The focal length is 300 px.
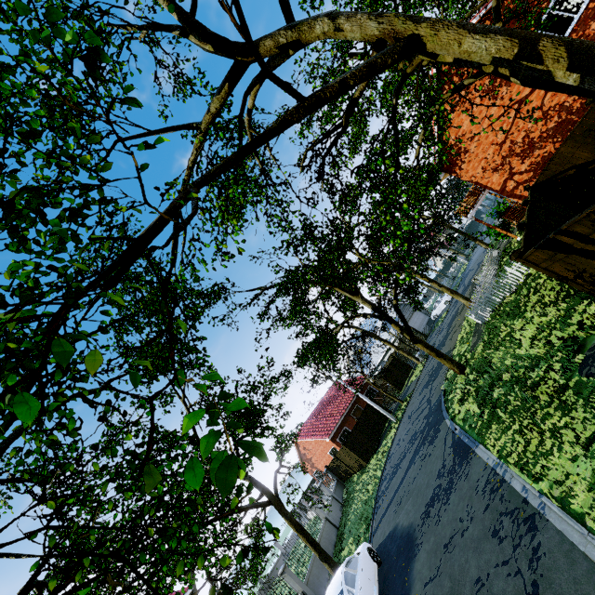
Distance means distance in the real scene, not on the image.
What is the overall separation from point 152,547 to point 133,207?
7.77 meters

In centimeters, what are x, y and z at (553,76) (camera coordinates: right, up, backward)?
(384, 331, -446)

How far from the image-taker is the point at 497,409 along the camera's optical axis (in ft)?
32.6

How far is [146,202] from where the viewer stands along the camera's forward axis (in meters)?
3.79

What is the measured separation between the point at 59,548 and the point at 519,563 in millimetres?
7903

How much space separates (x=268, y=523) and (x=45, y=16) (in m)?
4.76

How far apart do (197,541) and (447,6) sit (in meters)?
51.6

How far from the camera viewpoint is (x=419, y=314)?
4534cm

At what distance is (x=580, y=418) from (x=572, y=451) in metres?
0.76

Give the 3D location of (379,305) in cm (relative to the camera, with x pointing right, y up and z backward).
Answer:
(474, -46, -1714)

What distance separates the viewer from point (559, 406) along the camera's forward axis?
7.20 meters

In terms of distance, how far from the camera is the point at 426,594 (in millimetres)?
7848

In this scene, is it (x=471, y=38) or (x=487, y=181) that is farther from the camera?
(x=487, y=181)

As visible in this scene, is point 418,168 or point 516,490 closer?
point 516,490

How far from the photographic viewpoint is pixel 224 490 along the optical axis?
42.5 inches

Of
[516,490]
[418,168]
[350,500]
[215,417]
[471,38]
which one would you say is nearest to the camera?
[215,417]

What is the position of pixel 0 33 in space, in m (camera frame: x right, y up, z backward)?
(-4.57, 4.07, -4.58)

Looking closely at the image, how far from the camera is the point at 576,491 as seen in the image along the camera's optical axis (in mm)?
5516

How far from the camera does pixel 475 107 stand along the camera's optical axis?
17031 millimetres

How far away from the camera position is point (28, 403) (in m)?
1.14

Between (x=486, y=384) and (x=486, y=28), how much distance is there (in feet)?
37.7

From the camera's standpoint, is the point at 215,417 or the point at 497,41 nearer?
the point at 215,417

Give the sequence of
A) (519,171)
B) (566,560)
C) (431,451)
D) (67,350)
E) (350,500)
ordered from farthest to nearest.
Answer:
(350,500) > (519,171) > (431,451) > (566,560) > (67,350)
